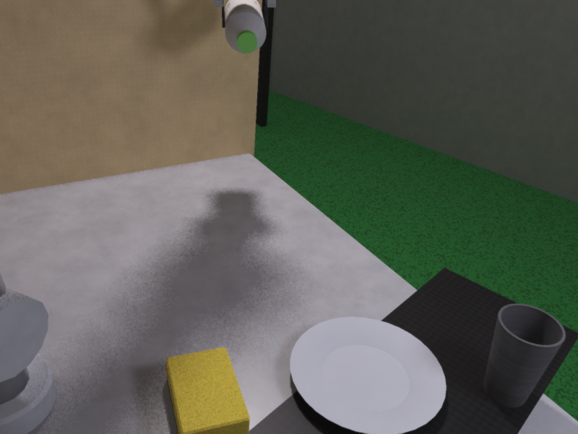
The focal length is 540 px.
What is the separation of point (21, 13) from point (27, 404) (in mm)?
615

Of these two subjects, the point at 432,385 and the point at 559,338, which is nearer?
the point at 559,338

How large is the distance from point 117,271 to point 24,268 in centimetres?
13.2

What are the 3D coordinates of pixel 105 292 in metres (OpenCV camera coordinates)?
(-0.256, 0.105, 0.752)

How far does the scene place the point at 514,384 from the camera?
23.98 inches

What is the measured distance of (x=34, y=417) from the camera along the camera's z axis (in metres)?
0.547

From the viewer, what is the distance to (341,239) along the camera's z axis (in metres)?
0.922

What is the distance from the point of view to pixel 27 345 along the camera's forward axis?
523 mm

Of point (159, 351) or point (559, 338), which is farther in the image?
point (159, 351)

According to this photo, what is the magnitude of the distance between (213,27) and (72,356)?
65.8cm

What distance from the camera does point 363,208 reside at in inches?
115.43

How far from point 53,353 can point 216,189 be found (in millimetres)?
471

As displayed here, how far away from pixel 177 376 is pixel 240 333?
0.432 feet

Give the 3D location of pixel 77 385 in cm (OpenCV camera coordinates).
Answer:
(-23.9, 19.1, 60.9)

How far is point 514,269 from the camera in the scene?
2.537 meters

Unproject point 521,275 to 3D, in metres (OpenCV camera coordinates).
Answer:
(1.078, 0.270, 2.500)

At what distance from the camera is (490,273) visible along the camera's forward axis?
2.495m

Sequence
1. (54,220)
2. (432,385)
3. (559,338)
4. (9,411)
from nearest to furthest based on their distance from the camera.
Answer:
1. (9,411)
2. (559,338)
3. (432,385)
4. (54,220)

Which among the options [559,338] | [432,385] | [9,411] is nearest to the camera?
[9,411]

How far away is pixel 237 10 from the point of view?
82.8 cm

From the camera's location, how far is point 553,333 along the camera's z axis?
611 mm

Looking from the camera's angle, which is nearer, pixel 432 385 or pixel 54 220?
pixel 432 385

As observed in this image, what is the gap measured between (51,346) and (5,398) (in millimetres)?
122
